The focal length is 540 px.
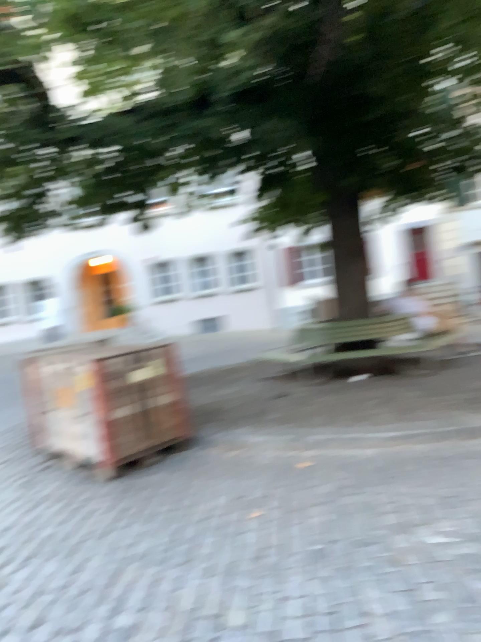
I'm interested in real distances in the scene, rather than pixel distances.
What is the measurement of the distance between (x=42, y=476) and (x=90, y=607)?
221cm

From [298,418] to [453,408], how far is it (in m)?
1.35

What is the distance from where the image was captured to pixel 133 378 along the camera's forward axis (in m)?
4.34

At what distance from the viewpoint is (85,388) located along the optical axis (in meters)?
4.24

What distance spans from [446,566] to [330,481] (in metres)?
1.17

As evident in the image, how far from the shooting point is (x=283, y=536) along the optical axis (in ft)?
9.39

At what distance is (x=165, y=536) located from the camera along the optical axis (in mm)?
3035

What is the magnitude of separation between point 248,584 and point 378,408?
2.81 metres

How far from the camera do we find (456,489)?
3164 mm

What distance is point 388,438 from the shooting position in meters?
4.15

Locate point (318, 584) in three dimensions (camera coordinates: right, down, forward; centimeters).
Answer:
(35, 118, 237)

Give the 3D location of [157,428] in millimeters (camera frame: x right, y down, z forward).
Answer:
(-660, 929, 4363)

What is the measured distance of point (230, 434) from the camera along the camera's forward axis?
4.80 metres

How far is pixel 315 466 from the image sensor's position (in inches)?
150

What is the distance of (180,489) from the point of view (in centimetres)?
373

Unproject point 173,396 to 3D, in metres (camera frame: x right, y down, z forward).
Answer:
(-0.55, 0.68, 4.43)

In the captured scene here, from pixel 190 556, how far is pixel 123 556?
380mm
